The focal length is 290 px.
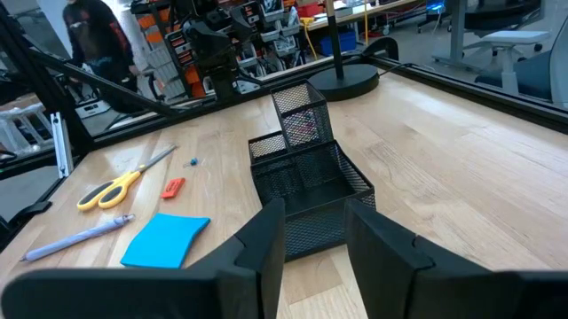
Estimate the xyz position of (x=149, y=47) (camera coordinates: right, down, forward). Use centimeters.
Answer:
(-121.4, -101.5, 253.4)

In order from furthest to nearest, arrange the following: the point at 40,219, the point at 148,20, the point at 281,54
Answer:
1. the point at 148,20
2. the point at 281,54
3. the point at 40,219

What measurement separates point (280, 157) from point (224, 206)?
0.330 ft

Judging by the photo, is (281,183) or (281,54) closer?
(281,183)

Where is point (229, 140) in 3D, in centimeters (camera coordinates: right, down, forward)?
(-10.4, -3.8, 53.3)

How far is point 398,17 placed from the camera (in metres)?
4.358

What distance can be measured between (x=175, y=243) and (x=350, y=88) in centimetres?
40.9

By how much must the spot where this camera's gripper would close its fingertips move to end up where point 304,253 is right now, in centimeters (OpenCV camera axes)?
(0.7, 6.7, 15.2)

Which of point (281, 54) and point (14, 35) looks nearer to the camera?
point (14, 35)

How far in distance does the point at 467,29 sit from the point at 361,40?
131.5cm

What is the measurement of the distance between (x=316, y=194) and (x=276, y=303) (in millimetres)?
251

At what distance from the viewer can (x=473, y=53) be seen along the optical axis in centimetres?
281.1

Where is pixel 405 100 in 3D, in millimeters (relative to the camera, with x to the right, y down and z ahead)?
(206, -104, 489)

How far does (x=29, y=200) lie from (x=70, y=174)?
3.24 inches

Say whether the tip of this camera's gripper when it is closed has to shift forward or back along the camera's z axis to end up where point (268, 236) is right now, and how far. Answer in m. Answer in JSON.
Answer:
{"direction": "back", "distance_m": 0.037}

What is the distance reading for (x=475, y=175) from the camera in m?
0.297

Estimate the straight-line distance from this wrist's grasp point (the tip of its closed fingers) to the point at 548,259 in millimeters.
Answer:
213

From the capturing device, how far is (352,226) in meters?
0.093

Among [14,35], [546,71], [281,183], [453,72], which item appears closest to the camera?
[281,183]

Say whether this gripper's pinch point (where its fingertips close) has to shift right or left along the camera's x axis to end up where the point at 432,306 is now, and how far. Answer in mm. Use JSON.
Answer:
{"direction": "right", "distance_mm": 17}

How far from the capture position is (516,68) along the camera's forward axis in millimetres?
1307

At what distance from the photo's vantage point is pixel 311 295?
229 mm

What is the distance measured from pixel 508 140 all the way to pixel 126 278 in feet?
1.350

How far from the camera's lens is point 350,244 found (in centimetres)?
9.7

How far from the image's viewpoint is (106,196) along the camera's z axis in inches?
17.59

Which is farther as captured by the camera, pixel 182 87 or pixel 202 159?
pixel 182 87

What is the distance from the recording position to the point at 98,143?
2.214 ft
